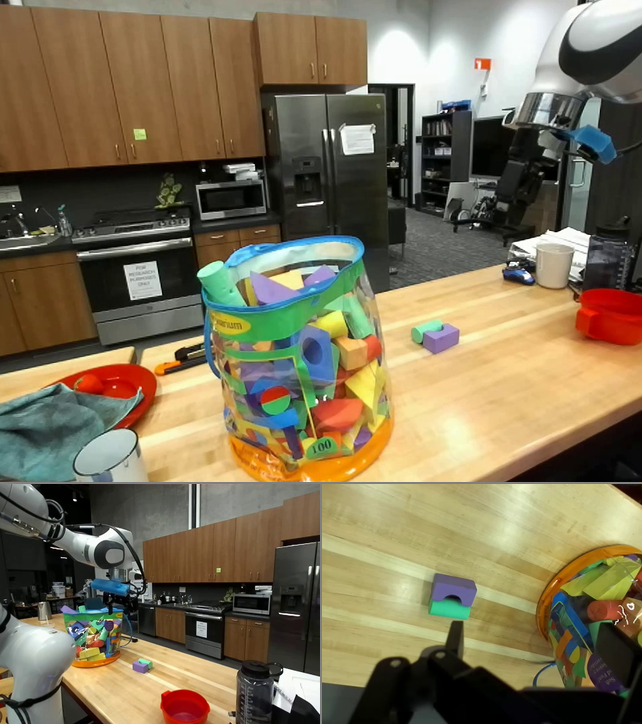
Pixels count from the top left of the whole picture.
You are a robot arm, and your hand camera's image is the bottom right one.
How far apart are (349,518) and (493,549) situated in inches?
9.12

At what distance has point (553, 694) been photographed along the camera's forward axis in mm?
91

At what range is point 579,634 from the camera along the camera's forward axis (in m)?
0.420

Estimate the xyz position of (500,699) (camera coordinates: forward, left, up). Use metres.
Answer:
(0.080, -0.006, -0.031)

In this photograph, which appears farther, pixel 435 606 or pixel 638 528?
pixel 638 528

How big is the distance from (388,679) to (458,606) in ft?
1.177

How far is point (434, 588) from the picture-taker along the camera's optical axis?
0.421m

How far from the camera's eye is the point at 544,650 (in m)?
0.623

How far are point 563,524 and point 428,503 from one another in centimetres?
24.3

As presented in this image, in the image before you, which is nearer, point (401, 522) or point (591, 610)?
point (401, 522)

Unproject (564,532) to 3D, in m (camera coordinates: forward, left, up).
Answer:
(0.454, -0.153, 0.134)

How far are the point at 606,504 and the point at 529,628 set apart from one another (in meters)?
0.292

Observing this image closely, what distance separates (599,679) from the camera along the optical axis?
372 millimetres

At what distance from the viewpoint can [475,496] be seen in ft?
1.277

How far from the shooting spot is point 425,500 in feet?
1.237

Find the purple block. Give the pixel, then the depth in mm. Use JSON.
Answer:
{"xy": [454, 587], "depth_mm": 429}

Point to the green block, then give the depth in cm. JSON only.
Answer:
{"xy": [449, 610], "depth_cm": 45.1}

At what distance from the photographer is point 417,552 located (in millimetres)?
416
